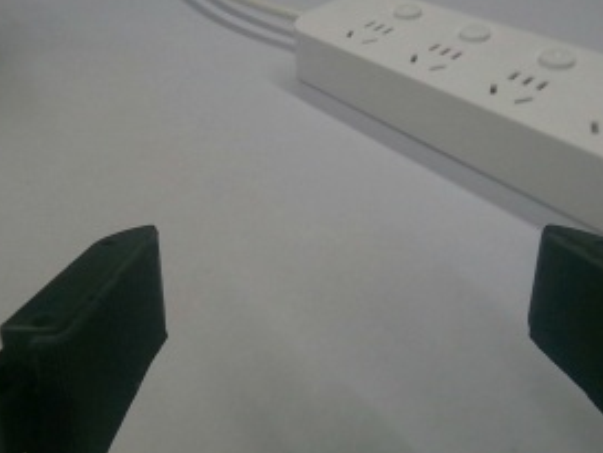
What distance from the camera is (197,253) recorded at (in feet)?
0.627

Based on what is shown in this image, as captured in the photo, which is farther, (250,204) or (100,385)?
(250,204)

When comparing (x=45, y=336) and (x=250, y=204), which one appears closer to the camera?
(x=45, y=336)

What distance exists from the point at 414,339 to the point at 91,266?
111 mm

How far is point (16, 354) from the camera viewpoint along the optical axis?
0.061m

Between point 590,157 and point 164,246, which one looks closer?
point 590,157

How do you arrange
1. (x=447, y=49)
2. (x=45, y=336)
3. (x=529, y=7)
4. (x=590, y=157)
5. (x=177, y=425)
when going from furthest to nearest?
(x=529, y=7) → (x=447, y=49) → (x=590, y=157) → (x=177, y=425) → (x=45, y=336)

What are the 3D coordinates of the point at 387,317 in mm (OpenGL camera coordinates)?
(29, -31, -164)

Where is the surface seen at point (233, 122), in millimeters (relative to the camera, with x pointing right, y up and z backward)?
(-36, 55, -254)

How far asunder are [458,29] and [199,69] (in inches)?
6.04

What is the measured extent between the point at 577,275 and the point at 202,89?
0.239m

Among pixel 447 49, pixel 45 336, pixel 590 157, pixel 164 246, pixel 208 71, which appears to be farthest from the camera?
pixel 208 71

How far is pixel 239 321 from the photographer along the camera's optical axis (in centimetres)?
16.7

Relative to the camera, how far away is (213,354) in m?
0.159

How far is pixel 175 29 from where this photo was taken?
0.342 meters

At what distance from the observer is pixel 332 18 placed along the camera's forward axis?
0.846 ft

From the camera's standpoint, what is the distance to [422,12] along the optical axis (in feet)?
0.829

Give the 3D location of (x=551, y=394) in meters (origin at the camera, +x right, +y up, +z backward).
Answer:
(0.073, -0.049, -0.142)

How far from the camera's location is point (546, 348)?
0.309 ft

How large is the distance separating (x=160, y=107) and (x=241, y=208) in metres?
0.104

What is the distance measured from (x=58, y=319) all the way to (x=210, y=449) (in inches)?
3.56

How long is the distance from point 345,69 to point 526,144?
97 millimetres

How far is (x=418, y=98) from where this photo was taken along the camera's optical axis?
0.213m
